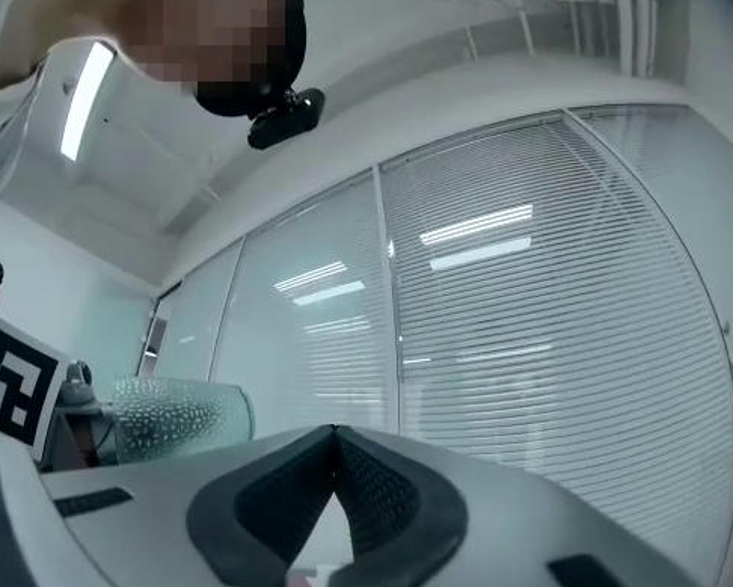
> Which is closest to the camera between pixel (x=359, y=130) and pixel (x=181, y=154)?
Pixel (x=359, y=130)
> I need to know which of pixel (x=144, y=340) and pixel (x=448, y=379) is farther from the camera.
Pixel (x=144, y=340)
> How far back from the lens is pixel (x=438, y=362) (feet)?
2.2 feet
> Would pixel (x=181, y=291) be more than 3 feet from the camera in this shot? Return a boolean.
True
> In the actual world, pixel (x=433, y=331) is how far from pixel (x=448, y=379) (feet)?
0.5 feet
